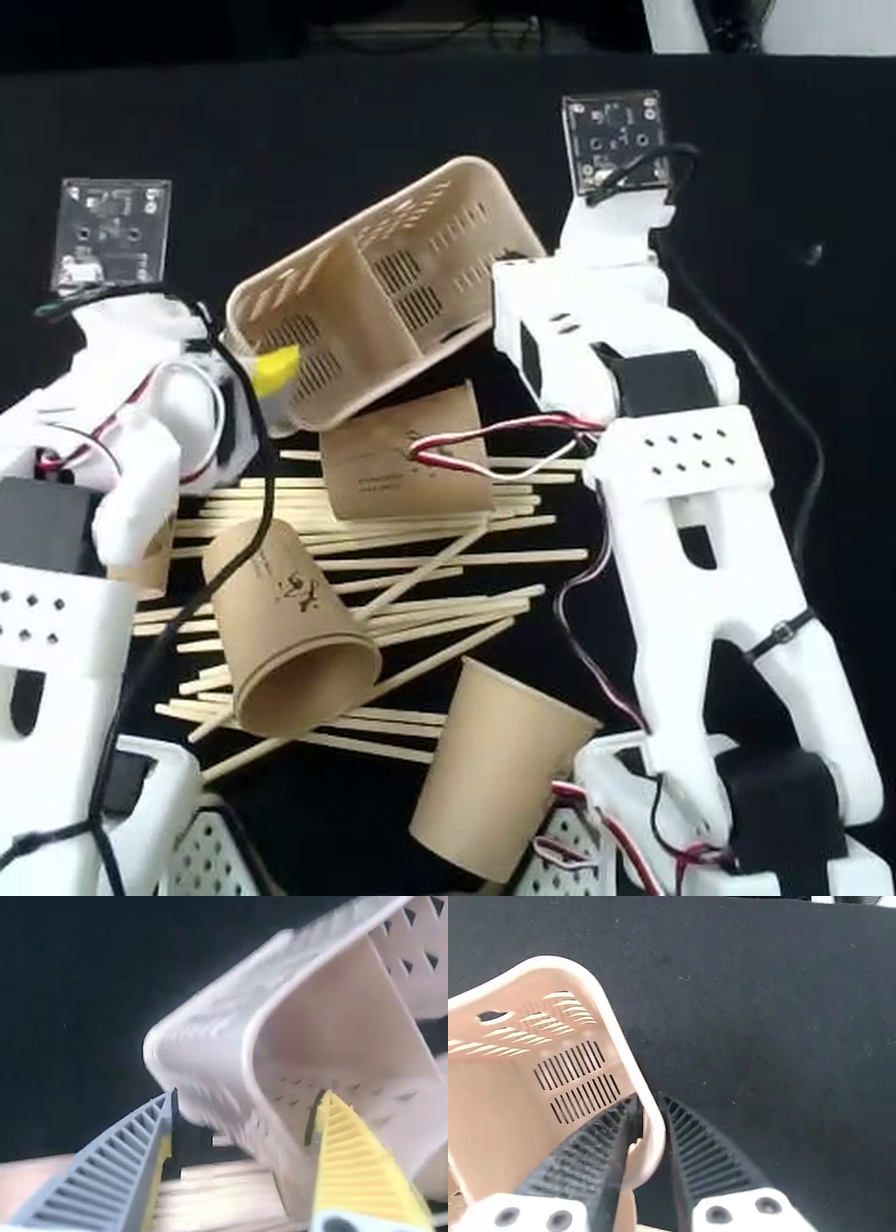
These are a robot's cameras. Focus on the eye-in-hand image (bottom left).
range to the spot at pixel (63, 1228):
7.8 centimeters
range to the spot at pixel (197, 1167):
25.8 centimeters
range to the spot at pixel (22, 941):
31.0 centimeters
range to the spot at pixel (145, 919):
32.6 centimeters
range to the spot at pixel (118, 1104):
26.6 centimeters
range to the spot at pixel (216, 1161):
26.1 centimeters
